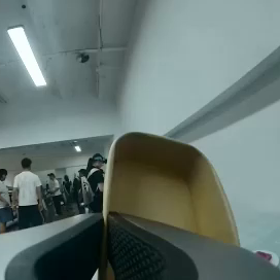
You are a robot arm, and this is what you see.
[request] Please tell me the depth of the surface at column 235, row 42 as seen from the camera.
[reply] Around 0.72 meters.
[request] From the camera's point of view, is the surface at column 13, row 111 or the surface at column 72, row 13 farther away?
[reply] The surface at column 13, row 111.
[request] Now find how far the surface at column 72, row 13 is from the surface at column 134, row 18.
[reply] Around 0.85 meters.
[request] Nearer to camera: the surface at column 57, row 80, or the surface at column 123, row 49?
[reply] The surface at column 123, row 49.
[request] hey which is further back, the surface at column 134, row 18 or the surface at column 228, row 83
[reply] The surface at column 134, row 18.
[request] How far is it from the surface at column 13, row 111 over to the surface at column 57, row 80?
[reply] Around 1.61 meters.
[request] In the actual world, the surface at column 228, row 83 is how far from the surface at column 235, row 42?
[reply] Around 0.23 meters.
